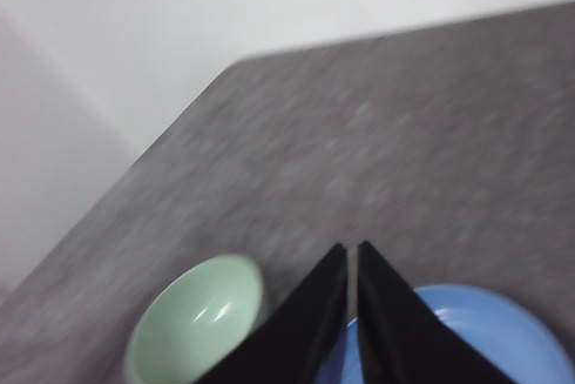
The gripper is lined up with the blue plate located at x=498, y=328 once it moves 4.2in to the right and 7.8in down.
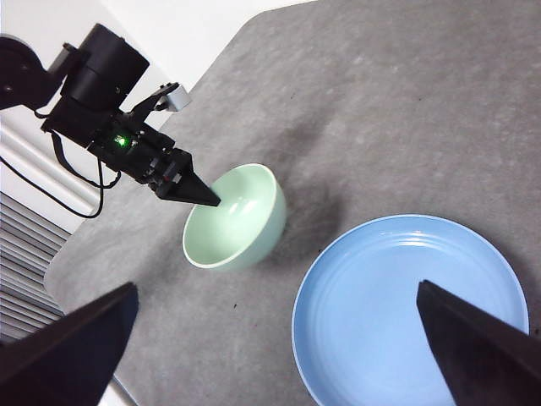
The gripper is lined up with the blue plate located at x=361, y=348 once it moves 3.0in to the right and 6.9in down.
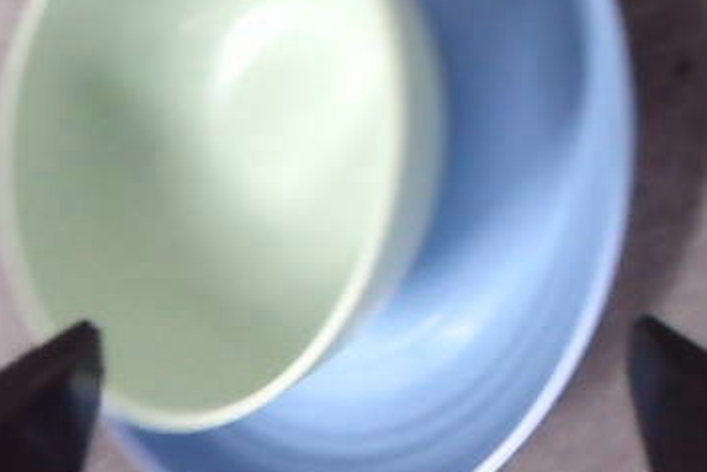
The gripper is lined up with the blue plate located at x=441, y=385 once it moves 0.8in to the right and 3.0in down.
